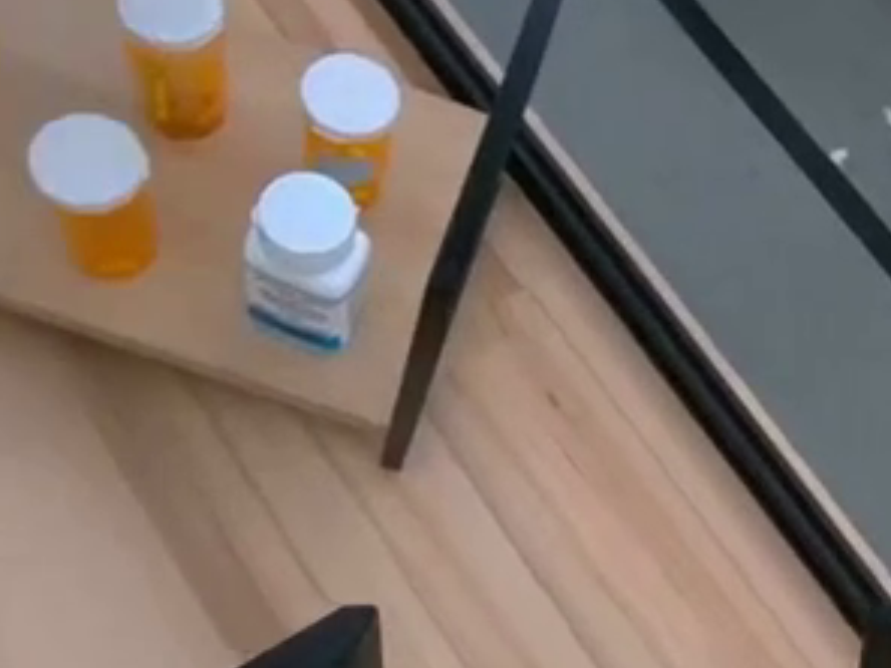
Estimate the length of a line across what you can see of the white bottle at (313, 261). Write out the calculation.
Real size ≈ 5.0 cm
Edge pixels: (244, 247), (362, 271)
Size in pixels = √((362 - 244)² + (271 - 247)²) = 120 px
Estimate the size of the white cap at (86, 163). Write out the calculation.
Real size ≈ 4.7 cm
Edge pixels: (28, 163), (149, 163)
Size in pixels = 149 - 28 = 121 px
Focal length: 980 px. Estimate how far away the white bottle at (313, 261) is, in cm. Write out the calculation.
Depth = focal length · real size / size in pixels = 980 · 5.0 / 120 = 40.8 cm
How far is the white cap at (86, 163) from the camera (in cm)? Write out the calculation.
Depth = focal length · real size / size in pixels = 980 · 4.7 / 121 = 38.1 cm
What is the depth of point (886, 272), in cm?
175.4
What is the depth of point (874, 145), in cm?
185.8
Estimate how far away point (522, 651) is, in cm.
48.5
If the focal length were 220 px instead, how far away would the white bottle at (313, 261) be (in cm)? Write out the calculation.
Depth = focal length · real size / size in pixels = 220 · 5.0 / 120 = 9.2 cm
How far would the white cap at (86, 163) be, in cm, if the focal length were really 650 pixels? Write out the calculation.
Depth = focal length · real size / size in pixels = 650 · 4.7 / 121 = 25.2 cm
